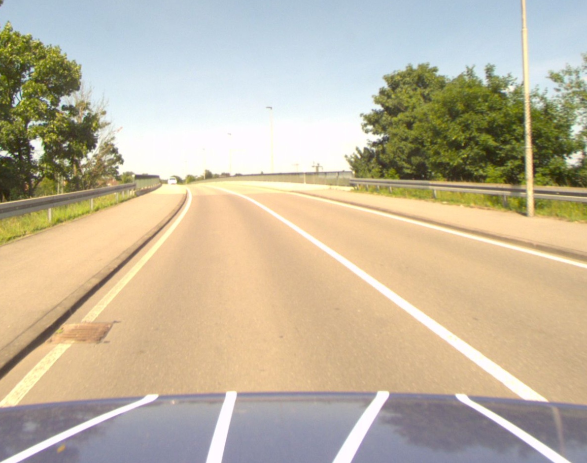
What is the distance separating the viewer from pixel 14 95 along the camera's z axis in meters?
19.2

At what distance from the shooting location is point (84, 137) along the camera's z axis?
67.3 feet

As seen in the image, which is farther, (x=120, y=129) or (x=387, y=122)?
(x=120, y=129)

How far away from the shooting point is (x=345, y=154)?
3122 centimetres

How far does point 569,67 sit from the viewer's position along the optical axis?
13.6m

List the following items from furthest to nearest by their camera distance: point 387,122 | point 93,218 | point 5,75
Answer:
point 387,122
point 5,75
point 93,218

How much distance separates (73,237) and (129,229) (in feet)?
5.56

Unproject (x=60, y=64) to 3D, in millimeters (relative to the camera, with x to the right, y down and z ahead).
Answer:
(-10355, -7381, 17930)

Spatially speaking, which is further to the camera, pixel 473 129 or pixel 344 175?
pixel 344 175

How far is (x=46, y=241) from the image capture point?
29.3ft

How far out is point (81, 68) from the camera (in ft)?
64.1

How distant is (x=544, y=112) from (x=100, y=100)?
24.4 m

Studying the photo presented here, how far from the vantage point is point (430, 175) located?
77.9ft

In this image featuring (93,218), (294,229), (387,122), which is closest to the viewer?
(294,229)

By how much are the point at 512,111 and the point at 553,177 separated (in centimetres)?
306

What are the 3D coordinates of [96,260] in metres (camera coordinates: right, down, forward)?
(-3.41, 0.51, 7.46)

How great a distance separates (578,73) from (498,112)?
18.4 feet

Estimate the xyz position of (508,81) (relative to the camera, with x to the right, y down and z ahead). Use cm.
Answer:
(841, -604, 1851)

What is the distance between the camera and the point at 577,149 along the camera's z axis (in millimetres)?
20129

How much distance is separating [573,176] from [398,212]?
887 centimetres

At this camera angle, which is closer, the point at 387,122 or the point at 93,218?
the point at 93,218

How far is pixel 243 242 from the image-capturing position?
9973mm

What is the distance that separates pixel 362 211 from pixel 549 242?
7.59 m
